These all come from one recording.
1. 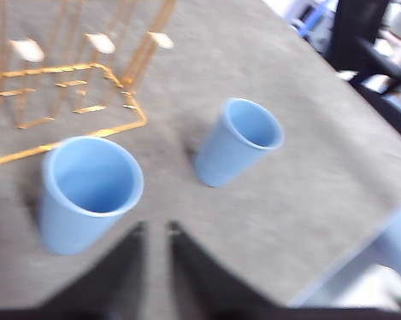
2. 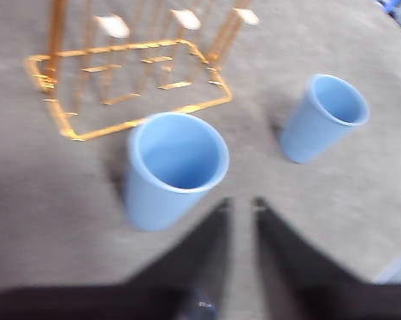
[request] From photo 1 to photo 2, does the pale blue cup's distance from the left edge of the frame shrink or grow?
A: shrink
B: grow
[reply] B: grow
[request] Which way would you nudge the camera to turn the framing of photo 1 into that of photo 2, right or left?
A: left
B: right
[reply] A: left
